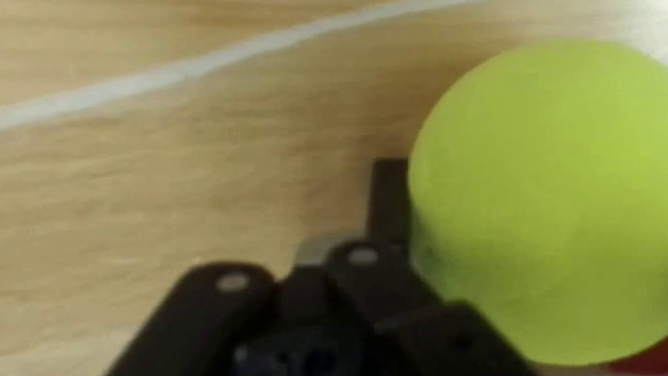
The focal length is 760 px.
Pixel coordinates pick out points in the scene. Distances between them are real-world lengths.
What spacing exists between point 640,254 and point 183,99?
0.091 metres

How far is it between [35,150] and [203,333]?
0.219 ft

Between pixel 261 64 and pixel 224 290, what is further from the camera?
pixel 261 64

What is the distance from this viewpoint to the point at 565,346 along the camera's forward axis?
0.134 m

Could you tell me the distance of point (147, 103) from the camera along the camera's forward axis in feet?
0.505

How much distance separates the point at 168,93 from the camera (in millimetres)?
154

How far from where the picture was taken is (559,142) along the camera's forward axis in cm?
13.1

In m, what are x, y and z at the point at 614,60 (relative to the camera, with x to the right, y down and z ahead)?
(0.052, -0.024, 0.137)

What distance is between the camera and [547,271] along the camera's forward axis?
0.131 metres

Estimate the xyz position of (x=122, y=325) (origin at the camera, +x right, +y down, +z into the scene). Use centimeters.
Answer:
(-4.2, 2.8, 16.3)

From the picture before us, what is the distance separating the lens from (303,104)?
0.519 feet

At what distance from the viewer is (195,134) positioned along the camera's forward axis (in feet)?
0.513

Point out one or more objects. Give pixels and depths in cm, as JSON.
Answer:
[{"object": "yellow ball", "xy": [572, 193], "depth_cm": 12.9}]

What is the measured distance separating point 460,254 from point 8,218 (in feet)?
0.281

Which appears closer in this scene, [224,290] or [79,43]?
[224,290]

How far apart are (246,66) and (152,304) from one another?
52 millimetres

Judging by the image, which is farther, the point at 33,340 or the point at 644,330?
the point at 33,340

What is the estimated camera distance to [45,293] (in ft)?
0.519
